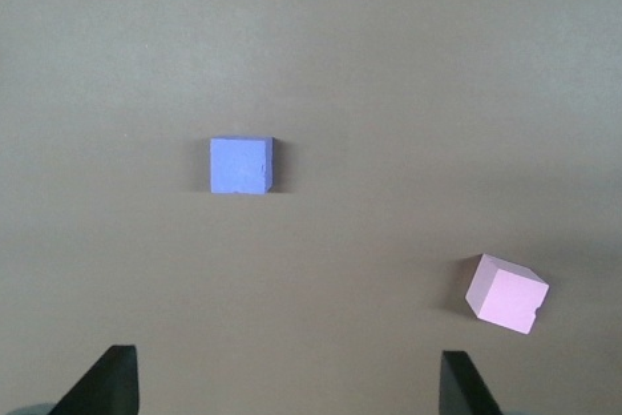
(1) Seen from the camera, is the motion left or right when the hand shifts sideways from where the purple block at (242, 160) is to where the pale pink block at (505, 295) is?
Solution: right
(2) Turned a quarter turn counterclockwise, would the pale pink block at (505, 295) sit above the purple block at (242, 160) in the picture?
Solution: yes
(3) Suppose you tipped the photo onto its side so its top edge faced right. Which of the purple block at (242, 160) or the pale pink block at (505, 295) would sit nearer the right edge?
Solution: the purple block
